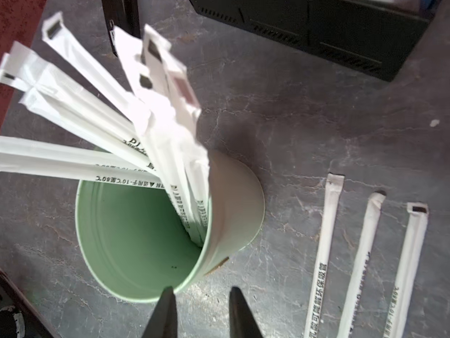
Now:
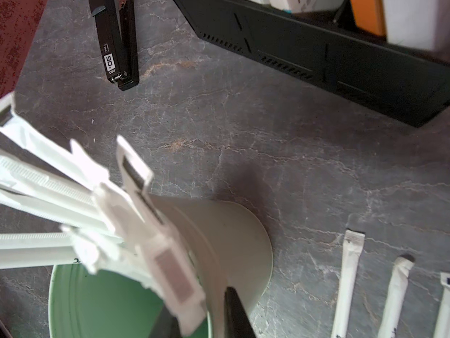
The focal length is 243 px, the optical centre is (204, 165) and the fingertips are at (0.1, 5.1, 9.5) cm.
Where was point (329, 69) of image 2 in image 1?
[312, 31]
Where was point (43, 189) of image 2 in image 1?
[78, 99]
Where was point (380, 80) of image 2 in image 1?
[353, 36]
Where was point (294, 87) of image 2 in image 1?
[283, 53]
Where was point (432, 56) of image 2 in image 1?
[392, 5]
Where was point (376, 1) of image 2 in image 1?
out of view
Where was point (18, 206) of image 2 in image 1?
[57, 116]
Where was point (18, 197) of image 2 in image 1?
[58, 108]
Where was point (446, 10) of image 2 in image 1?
out of view
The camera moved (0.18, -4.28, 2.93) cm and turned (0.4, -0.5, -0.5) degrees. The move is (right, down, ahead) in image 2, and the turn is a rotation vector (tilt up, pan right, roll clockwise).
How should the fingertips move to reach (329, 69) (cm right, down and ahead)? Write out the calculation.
Same point in image 1: (312, 31)
Lens distortion: small, but non-square pixels can throw off triangulation
Depth by eye: about 20.4 cm
Right of the camera: about 10.5 cm
Down from the camera: about -7.5 cm
Offset = (right, down, depth) - fingertips = (10.5, -7.5, 20.4) - (0.1, 5.1, 9.5) = (10.4, -12.6, 10.9) cm
If I closed now, would that point be between the fingertips? no
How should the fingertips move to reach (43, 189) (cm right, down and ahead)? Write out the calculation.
Same point in image 1: (78, 99)
Lens distortion: small, but non-square pixels can throw off triangulation
Depth by eye: about 10.3 cm
Right of the camera = (x - centre x) * depth / focal length = (43 - 204) * 10.3 / 243 = -6.8 cm
Down from the camera = (y - centre y) * depth / focal length = (189 - 165) * 10.3 / 243 = 1.0 cm
Offset = (right, down, depth) - fingertips = (-6.8, 1.0, 10.3) - (0.1, 5.1, 9.5) = (-6.9, -4.1, 0.8) cm
If I closed now, would that point be between the fingertips? no
